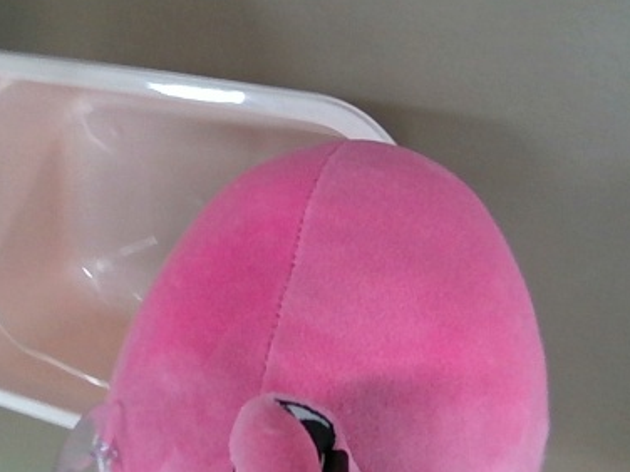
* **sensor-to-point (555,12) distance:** 41.3 cm
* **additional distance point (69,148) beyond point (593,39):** 12.5 cm
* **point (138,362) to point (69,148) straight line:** 39.6 cm
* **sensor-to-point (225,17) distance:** 48.4 cm
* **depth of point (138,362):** 18.5 cm
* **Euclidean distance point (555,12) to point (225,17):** 23.3 cm
